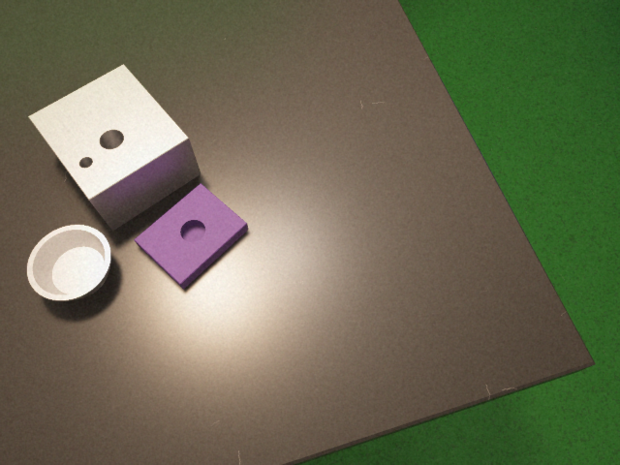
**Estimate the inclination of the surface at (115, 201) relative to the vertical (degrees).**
0 degrees

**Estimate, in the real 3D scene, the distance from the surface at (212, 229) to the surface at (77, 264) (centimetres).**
9.9 centimetres

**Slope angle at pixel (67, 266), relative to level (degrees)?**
0 degrees

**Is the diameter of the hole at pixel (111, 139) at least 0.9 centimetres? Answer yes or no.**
yes

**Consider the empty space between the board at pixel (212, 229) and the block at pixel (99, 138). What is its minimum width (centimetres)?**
1.3 centimetres

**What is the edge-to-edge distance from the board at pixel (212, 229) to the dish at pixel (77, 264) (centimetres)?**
1.8 centimetres

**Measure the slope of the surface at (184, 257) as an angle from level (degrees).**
0 degrees

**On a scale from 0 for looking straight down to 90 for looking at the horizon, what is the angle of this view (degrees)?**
26 degrees

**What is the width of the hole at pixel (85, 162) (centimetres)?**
1.0 centimetres

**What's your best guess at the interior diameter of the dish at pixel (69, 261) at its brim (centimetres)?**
4.9 centimetres

